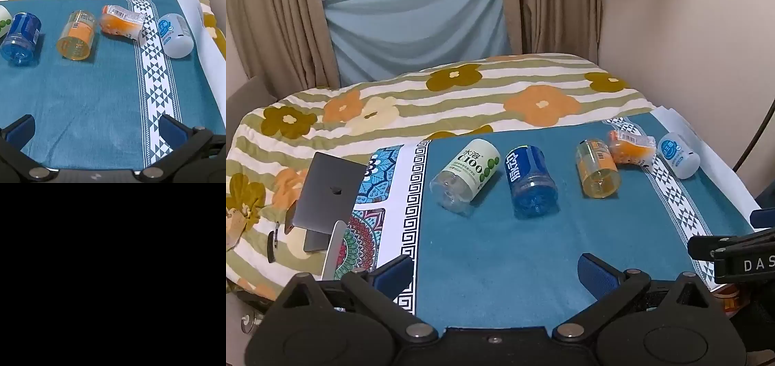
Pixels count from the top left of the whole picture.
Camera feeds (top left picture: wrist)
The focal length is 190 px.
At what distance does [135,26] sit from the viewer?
13.48 inches

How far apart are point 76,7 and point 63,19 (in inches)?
2.00

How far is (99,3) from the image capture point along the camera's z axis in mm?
443

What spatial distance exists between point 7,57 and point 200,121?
0.37m

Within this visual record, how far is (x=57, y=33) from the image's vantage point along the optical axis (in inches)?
15.09

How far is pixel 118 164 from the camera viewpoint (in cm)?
27.5

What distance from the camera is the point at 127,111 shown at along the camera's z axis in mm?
317

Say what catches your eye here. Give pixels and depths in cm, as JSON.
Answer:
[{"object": "teal cloth", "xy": [82, 93], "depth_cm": 32.4}]

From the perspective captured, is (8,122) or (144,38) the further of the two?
(144,38)

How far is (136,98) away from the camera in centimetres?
32.8

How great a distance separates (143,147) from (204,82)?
0.17m

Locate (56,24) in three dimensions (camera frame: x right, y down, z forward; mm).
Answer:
(-124, -147, 397)

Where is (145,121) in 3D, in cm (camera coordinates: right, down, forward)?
(5.3, 4.9, 31.0)

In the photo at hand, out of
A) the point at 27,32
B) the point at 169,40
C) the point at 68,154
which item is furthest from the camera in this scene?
the point at 169,40

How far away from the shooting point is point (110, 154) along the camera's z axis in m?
0.28

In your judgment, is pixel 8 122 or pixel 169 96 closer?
pixel 8 122

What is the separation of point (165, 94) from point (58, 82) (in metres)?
0.19

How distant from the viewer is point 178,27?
0.34 metres
